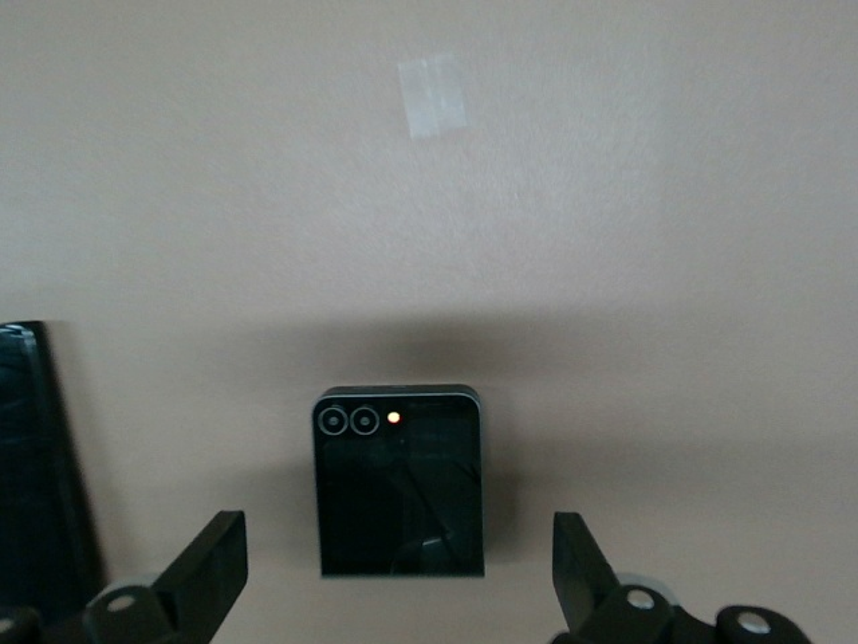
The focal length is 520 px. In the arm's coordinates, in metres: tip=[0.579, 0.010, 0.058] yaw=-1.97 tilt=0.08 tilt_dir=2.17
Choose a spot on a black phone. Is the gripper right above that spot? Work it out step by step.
Black phone: at (397, 448)
Spot straight below the gripper: (412, 464)
Offset right in the image ≈ -0.006 m
Offset up in the image ≈ 0.006 m
Image right, in the arm's axes = (cos(yaw), sin(yaw)) = (cos(-1.97), sin(-1.97)) = (-0.389, -0.921)
Image up, in the arm's axes = (-sin(yaw), cos(yaw)) = (0.921, -0.389)
Move = offset right * image right + offset up * image up = -0.006 * (-0.389, -0.921) + 0.006 * (0.921, -0.389) = (0.008, 0.003) m
Goal = tip + move = (0.579, 0.010) + (0.008, 0.003) = (0.587, 0.013) m
Length of the move = sqrt(0.008^2 + 0.003^2) = 0.009 m
Lined up (within 0.02 m)? 0.009 < 0.02, so yes
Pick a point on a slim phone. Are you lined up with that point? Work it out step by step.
Slim phone: at (51, 570)
Spot straight below the gripper: (412, 464)
Offset right in the image ≈ -0.169 m
Offset up in the image ≈ -0.056 m
Image right, in the arm's axes = (cos(yaw), sin(yaw)) = (cos(-1.97), sin(-1.97)) = (-0.389, -0.921)
Image up, in the arm's axes = (-sin(yaw), cos(yaw)) = (0.921, -0.389)
Move = offset right * image right + offset up * image up = -0.169 * (-0.389, -0.921) + (-0.056) * (0.921, -0.389) = (0.014, 0.177) m
Goal = tip + move = (0.579, 0.010) + (0.014, 0.177) = (0.593, 0.187) m
Length of the move = sqrt(0.014^2 + 0.177^2) = 0.178 m
Lined up (within 0.02 m)? 0.178 >= 0.02, so no
